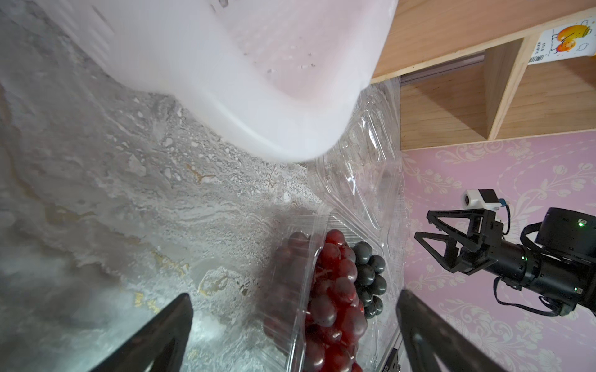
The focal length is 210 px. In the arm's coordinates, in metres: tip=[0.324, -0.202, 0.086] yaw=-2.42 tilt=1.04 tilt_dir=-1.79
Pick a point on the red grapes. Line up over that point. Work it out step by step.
Red grapes: at (336, 282)
Spot straight below the gripper: (206, 268)
Offset right in the image ~ 0.061 m
Offset up in the image ~ -0.012 m
Image right, in the arm's axes = (cos(yaw), sin(yaw)) = (cos(-2.42), sin(-2.42)) = (-0.751, -0.661)
Image up, in the arm's axes = (-sin(yaw), cos(yaw)) = (0.661, -0.751)
Move = offset right * image right + offset up * image up = 0.061 * (-0.751, -0.661) + (-0.012) * (0.661, -0.751) = (-0.054, -0.031) m
New position = tip + move = (0.324, -0.202) + (-0.054, -0.031) = (0.270, -0.233) m
Length of the move = sqrt((-0.054)**2 + (-0.031)**2) = 0.062 m
Lined up already (within 0.02 m)? 0.062 >= 0.02, so no
